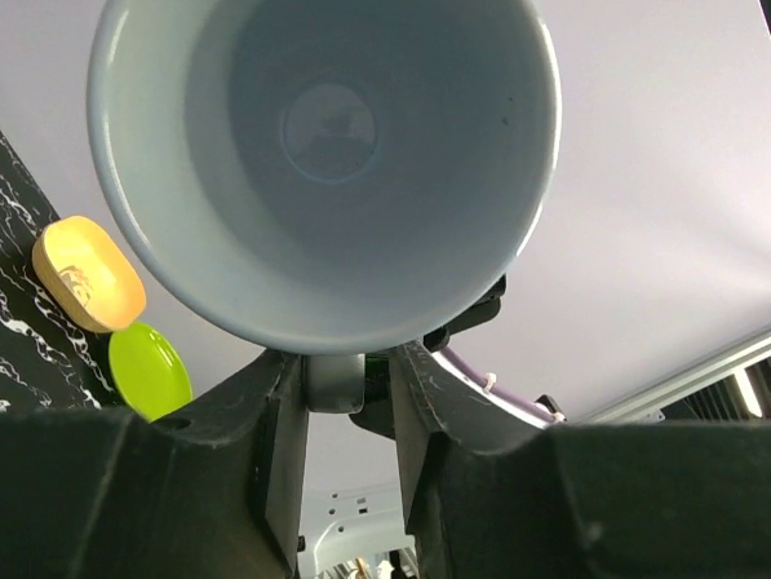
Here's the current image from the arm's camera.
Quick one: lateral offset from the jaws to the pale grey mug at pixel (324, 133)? left: 0.008 metres
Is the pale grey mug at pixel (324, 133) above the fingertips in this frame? yes
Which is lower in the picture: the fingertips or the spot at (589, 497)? the spot at (589, 497)
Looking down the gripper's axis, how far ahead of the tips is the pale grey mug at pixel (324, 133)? ~0.036 metres
